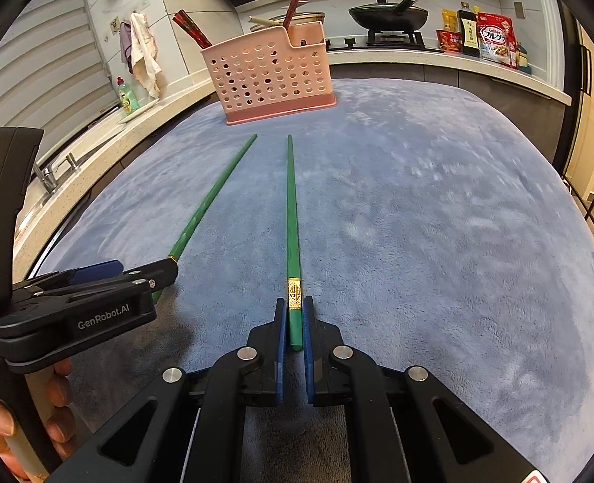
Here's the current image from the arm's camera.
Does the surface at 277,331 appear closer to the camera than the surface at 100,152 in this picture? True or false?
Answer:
true
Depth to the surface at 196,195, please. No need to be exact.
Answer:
around 23 cm
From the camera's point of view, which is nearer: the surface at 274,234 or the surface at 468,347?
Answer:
the surface at 468,347
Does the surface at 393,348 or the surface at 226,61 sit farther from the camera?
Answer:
the surface at 226,61
